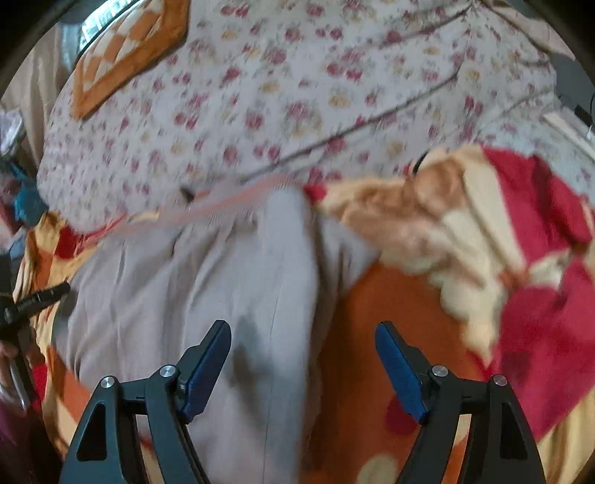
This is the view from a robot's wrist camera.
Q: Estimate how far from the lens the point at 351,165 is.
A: 11.3 inches
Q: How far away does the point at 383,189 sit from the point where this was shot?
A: 10.8 inches
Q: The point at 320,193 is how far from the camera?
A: 11.5 inches
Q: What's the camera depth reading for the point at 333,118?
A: 10.1 inches
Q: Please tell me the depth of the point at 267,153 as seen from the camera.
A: 11.5 inches
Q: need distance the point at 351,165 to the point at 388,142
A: 2.4 inches
